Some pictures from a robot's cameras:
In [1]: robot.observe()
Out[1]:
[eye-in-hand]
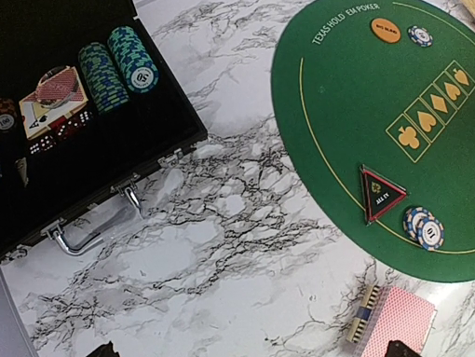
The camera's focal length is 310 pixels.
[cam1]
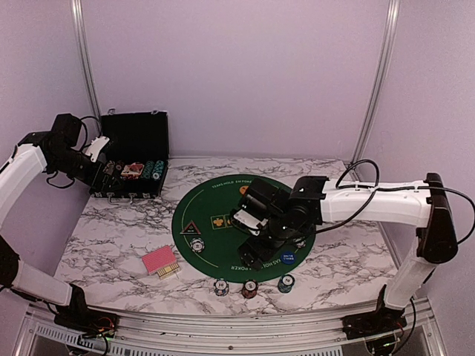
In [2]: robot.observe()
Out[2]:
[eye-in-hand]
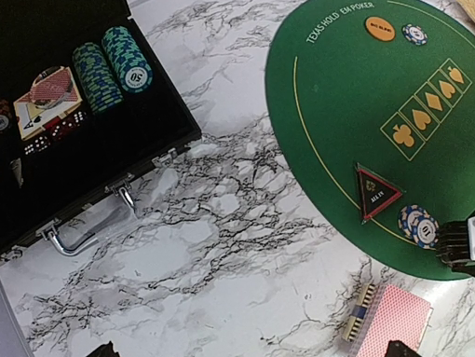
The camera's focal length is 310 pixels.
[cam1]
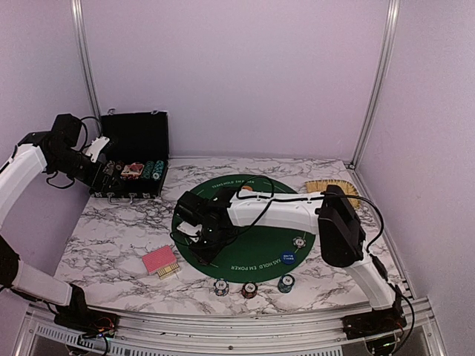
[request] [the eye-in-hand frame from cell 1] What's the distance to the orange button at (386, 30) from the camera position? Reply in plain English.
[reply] About 41.6 centimetres from the camera.
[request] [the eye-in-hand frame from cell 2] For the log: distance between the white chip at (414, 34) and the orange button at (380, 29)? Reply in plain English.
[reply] The distance is about 6.5 centimetres.
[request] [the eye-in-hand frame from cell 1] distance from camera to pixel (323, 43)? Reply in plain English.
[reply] Around 40.2 centimetres.
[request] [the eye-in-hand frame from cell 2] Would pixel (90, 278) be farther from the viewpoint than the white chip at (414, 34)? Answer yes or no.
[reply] no
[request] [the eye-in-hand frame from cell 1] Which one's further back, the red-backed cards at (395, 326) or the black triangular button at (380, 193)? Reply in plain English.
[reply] The black triangular button, it's more distant.
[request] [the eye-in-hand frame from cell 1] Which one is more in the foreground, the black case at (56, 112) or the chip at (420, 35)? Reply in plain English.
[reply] Pretty sure it's the black case.
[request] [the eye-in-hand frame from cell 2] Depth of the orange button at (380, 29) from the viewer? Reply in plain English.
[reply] Close to 41.8 centimetres.
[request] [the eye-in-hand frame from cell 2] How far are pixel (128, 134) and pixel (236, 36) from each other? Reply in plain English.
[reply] I'd say 19.8 centimetres.
